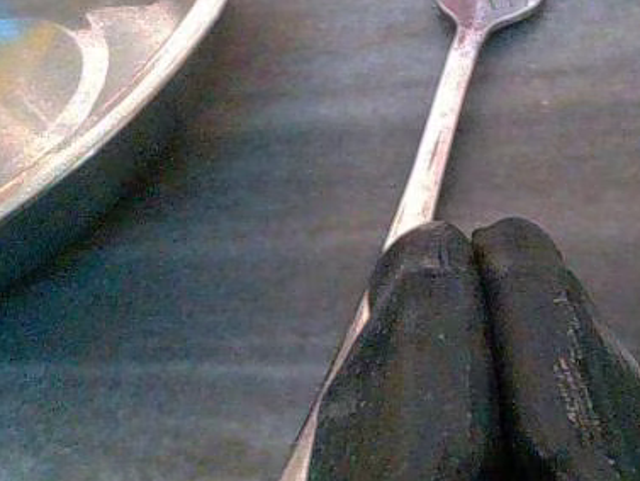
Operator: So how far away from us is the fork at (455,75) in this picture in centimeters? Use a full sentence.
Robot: The distance from the camera to the fork at (455,75) is 12.7 cm.
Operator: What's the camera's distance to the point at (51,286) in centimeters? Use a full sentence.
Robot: The distance between the lens and the point at (51,286) is 12.6 cm.
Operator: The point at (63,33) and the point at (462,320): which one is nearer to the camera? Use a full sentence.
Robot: Of the point at (63,33) and the point at (462,320), the shallower in depth is the point at (462,320).
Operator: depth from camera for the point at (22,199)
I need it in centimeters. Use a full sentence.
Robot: Looking through the camera, the point at (22,199) is about 9.2 cm away.
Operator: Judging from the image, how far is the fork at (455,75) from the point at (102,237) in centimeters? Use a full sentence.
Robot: The distance from the fork at (455,75) to the point at (102,237) is 7.1 cm.
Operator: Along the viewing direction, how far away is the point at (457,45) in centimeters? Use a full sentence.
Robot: Relative to the camera, the point at (457,45) sits at a depth of 13.2 cm.
